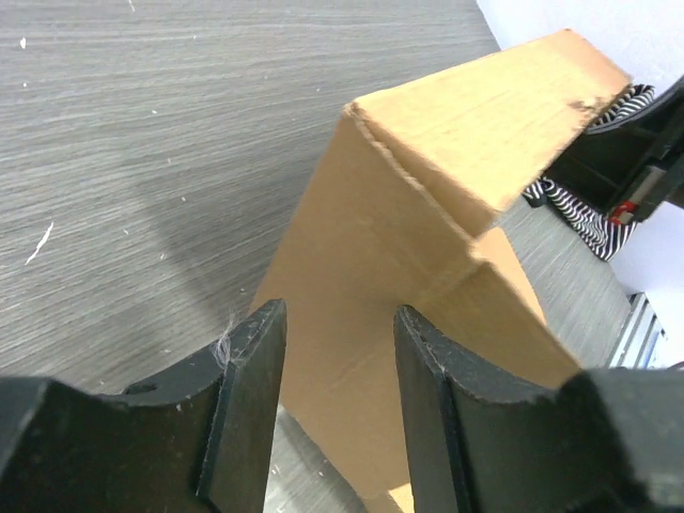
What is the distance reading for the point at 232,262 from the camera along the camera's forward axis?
27.9cm

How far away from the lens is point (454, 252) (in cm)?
13.1

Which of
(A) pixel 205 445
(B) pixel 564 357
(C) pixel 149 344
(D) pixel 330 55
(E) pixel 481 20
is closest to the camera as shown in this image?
(A) pixel 205 445

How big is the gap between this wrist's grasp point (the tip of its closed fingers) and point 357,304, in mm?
22

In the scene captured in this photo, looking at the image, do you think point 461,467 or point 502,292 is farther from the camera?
point 502,292

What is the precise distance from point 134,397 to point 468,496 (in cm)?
5.7

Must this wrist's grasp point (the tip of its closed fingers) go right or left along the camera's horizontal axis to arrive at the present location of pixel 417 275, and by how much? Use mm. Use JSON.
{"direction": "right", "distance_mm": 28}

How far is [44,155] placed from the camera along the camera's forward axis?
23.1 centimetres

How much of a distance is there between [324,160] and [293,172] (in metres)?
0.193

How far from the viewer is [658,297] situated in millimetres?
692

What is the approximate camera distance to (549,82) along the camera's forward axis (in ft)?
0.685

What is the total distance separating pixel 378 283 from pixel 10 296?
0.183 metres

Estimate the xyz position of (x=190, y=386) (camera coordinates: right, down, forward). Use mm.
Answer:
(-27, 23, 74)

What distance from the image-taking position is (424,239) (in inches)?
5.34

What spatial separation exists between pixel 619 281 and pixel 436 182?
0.747 metres

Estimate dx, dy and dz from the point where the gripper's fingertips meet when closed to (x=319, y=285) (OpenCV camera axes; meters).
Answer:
(-0.008, -0.005, 0.030)

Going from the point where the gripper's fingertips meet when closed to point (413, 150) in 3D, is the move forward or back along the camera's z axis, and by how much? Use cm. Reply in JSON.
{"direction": "back", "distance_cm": 2.1}

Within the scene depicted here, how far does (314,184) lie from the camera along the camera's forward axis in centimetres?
15.4

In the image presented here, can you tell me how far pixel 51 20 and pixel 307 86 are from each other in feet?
0.617

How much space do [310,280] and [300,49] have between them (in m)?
0.283

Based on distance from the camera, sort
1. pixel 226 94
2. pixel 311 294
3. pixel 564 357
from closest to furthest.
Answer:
pixel 564 357
pixel 311 294
pixel 226 94

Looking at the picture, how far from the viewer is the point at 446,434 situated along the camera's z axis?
74 mm

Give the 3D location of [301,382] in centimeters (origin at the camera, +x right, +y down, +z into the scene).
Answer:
(-2.2, 6.7, 22.8)

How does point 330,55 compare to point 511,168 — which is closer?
point 511,168

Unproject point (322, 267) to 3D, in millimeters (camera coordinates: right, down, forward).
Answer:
(-8, 4, 173)

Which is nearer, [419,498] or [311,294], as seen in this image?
[419,498]

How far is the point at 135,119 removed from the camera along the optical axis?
0.879 ft
